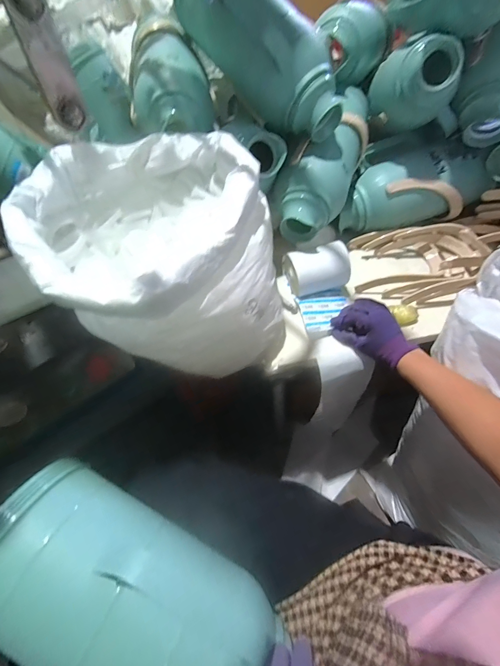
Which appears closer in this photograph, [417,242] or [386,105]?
[386,105]

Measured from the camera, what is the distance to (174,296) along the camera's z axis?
38.4 cm

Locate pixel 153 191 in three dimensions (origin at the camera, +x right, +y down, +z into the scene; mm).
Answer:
(-179, -263, 571)

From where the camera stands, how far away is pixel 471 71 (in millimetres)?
579

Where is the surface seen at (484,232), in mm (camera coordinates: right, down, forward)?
(529, -228, 693)

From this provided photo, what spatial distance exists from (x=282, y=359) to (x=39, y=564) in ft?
1.387

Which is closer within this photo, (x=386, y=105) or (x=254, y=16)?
(x=254, y=16)

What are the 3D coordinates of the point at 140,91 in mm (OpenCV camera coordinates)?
(-194, -427, 543)

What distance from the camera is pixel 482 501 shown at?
1.721ft

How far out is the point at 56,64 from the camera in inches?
9.67

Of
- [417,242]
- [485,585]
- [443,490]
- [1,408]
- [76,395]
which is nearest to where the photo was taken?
[485,585]

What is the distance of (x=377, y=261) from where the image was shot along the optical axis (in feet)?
2.338

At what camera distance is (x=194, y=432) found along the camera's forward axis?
0.659m

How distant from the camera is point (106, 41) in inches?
29.23

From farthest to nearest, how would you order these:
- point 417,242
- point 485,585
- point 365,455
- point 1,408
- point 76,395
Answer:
point 365,455 → point 417,242 → point 76,395 → point 1,408 → point 485,585

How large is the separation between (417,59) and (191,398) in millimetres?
753

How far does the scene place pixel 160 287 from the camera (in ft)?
1.204

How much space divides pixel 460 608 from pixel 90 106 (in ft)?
2.844

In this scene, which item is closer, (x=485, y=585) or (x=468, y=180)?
(x=485, y=585)

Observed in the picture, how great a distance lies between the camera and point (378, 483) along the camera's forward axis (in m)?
0.828

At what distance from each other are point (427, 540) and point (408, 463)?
220 millimetres

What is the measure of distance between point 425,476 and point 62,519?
2.142 ft

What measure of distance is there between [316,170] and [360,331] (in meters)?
0.309
